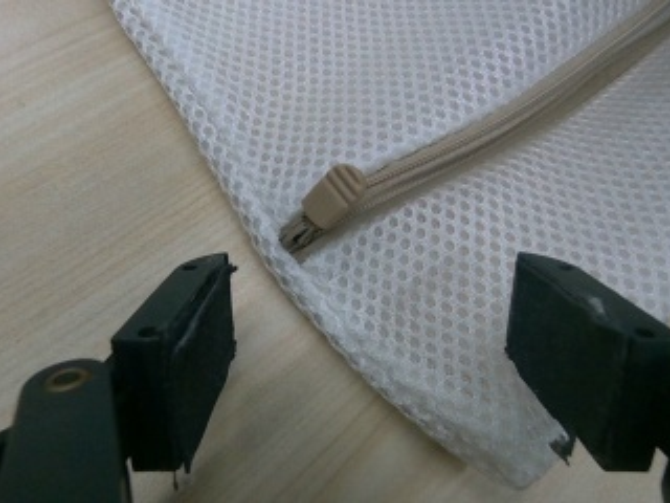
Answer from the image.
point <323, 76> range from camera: 6.1in
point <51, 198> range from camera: 4.9in
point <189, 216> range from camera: 5.1in
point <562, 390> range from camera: 3.1in
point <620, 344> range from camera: 2.5in
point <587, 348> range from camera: 2.8in
